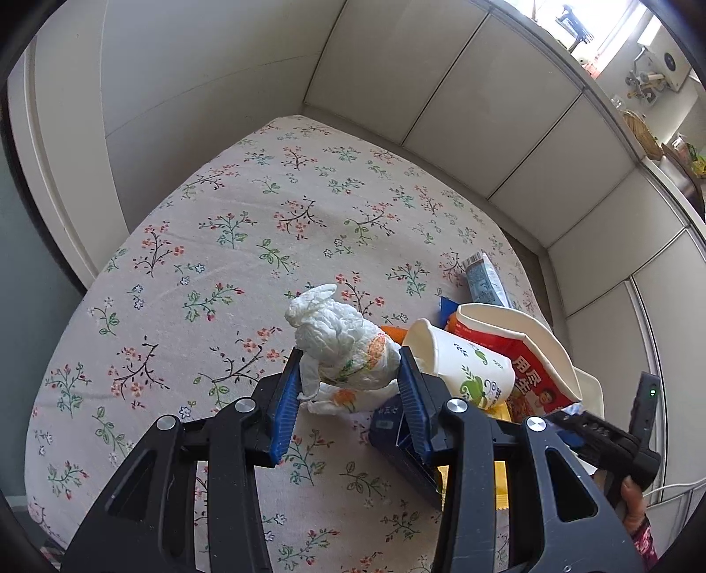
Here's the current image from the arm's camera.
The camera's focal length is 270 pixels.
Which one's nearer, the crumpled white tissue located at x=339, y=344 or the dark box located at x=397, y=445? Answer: The crumpled white tissue
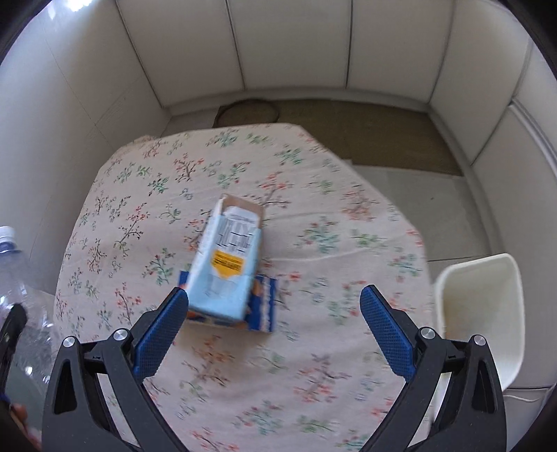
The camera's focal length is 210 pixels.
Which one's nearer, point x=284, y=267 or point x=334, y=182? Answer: Point x=284, y=267
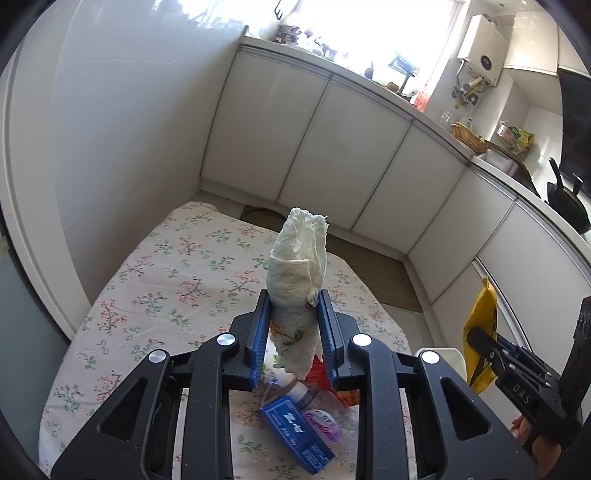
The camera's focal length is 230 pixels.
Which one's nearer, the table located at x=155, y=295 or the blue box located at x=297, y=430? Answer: The blue box
